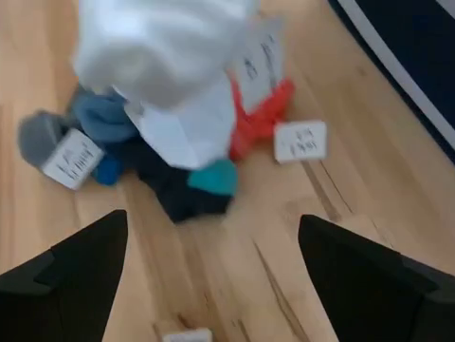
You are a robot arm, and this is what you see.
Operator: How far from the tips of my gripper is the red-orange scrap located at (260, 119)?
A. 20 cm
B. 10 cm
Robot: A
